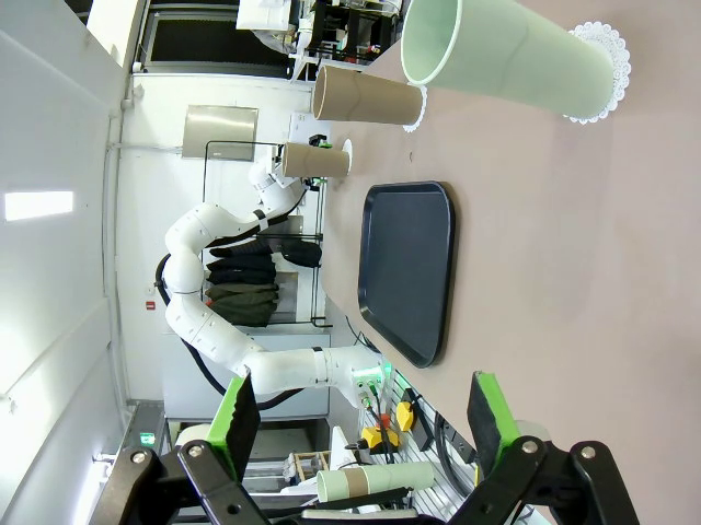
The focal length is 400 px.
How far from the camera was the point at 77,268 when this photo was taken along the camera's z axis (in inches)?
114.73

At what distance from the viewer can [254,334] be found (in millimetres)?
4277

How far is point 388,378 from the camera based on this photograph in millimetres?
1028

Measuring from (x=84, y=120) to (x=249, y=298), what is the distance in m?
2.43

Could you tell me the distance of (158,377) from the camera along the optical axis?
430.5cm

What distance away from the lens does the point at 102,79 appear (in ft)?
9.28

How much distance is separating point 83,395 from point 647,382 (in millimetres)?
3952

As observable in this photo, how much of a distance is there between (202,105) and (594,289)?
445.7 cm

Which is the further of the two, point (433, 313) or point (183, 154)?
point (183, 154)

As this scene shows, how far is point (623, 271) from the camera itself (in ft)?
0.83

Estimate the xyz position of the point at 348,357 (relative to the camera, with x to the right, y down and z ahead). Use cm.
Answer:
(-0.9, 21.2, 105.8)

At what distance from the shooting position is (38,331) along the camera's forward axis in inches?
85.54

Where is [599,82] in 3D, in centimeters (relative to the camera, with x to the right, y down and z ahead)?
(19.1, -15.1, 23.8)

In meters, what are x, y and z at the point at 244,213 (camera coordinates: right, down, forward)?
(-1.181, -0.714, 4.241)

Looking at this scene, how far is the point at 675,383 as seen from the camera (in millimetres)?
200

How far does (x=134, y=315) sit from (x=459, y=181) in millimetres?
4506

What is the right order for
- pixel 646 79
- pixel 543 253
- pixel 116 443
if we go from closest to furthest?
pixel 646 79, pixel 543 253, pixel 116 443

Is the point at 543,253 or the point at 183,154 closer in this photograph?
the point at 543,253

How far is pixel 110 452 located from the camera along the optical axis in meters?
3.51

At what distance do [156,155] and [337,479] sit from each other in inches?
162.59

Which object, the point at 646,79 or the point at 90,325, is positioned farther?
the point at 90,325

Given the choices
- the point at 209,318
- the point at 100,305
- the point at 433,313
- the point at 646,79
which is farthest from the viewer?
the point at 100,305

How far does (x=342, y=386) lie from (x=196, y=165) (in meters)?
3.70
